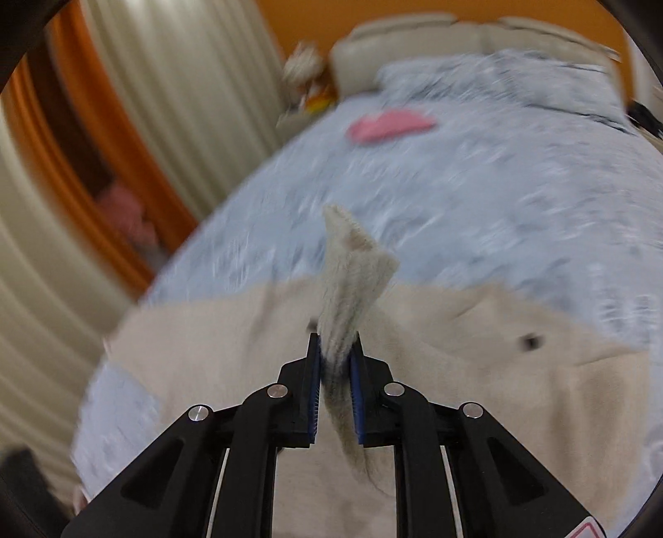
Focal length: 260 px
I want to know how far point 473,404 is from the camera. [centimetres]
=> 7
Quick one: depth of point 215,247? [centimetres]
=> 49
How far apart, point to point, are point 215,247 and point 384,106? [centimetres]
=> 89
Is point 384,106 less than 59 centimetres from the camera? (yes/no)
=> no
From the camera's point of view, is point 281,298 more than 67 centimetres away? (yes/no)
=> no
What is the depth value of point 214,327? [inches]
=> 13
